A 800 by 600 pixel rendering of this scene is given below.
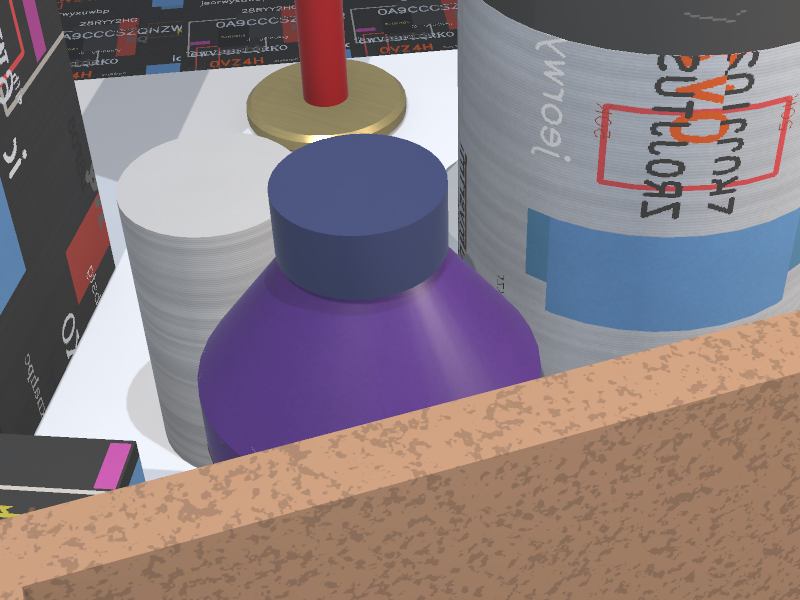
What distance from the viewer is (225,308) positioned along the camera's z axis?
0.994 ft

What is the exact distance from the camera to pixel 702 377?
19.0 cm

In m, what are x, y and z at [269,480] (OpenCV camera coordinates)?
(-0.018, 0.025, 0.177)

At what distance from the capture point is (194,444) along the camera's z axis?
0.336m

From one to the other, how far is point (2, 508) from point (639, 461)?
6.25 inches

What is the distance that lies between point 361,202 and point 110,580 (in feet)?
0.238

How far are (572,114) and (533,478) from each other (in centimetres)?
6.7

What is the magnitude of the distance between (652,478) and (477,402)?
1.20 inches

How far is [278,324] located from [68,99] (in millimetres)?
176

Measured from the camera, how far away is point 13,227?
0.332m

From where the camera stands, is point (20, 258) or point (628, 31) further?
point (20, 258)

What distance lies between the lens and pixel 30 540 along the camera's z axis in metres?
0.170

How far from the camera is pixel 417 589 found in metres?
0.192

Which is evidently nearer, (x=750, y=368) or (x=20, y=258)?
(x=750, y=368)

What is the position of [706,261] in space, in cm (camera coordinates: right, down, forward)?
(5.6, -0.7, 23.1)

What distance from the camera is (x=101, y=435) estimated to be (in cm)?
35.3

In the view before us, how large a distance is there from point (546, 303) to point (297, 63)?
0.901 ft

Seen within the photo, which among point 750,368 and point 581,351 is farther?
point 581,351

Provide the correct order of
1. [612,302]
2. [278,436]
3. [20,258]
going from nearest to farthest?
[278,436]
[612,302]
[20,258]

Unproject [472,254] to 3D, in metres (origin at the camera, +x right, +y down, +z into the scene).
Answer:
(0.015, -0.009, 0.261)

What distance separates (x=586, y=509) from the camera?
19.4 centimetres

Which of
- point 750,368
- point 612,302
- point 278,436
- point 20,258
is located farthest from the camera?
point 20,258

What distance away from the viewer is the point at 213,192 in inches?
11.92
